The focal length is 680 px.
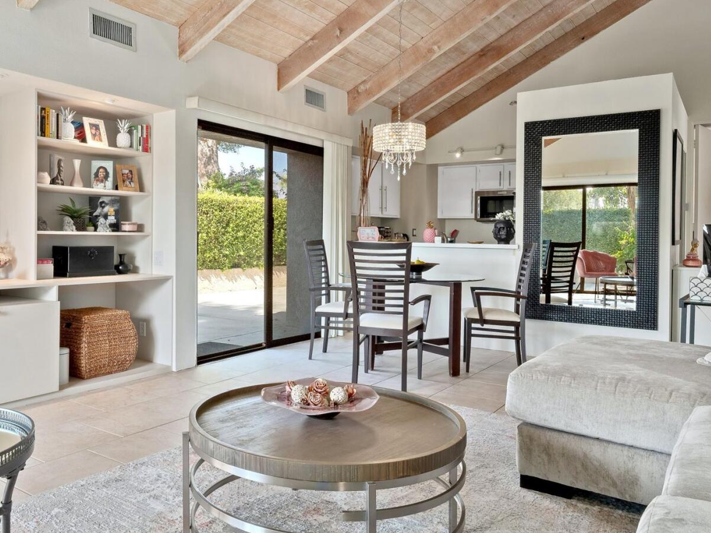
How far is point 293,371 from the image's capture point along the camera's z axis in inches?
210

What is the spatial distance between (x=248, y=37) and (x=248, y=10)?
344mm

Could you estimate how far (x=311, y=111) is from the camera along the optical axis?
6.82 metres

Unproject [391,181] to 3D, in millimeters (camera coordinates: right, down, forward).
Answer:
(355, -1055, 8346)

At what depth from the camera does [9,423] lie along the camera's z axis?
6.16 ft

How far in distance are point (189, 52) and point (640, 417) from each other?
3959 millimetres

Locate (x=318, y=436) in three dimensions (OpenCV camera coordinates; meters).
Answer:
(-0.13, 0.52, 2.11)

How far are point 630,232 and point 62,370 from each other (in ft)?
16.6

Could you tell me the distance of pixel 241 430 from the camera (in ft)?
6.95

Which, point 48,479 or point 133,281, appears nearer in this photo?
point 48,479

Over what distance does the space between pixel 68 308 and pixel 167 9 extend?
233 centimetres

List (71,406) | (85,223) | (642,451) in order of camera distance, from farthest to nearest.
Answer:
(85,223), (71,406), (642,451)

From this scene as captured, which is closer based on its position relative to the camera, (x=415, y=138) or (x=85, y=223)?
(x=85, y=223)

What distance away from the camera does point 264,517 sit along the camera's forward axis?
8.36 feet

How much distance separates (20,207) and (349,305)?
280cm

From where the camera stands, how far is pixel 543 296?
6807 millimetres

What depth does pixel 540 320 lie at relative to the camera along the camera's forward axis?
6.73m

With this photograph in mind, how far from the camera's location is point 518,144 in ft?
22.6

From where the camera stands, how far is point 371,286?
5149 mm

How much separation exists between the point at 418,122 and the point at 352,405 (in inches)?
261

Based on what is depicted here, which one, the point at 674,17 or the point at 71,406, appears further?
the point at 674,17

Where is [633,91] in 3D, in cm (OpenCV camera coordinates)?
(240, -159, 643)

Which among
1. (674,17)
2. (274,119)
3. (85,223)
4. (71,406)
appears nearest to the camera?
(71,406)
